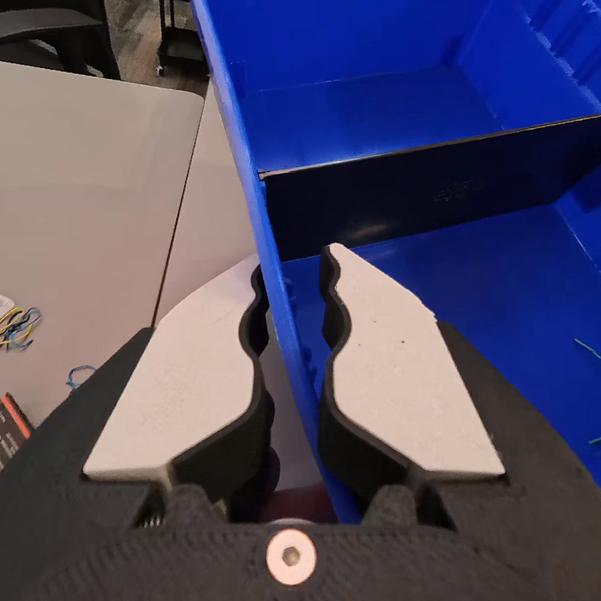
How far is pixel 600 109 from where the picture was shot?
208 mm

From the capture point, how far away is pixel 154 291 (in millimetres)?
342

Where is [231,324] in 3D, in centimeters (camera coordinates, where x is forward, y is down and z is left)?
(9.2, 0.5, 1.7)

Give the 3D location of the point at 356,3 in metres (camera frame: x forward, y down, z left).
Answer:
(0.229, -0.180, -0.033)

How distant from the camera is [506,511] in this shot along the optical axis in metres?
0.059

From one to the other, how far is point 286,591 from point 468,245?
21.1 cm

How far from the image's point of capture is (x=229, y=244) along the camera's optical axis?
32.3cm

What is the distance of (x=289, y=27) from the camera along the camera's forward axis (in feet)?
0.754

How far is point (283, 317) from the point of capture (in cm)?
10.3

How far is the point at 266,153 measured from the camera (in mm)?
236

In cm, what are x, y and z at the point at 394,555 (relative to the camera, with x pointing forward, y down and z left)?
(5.1, 3.2, -1.2)

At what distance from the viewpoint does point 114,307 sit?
325mm

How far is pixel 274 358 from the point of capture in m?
0.271
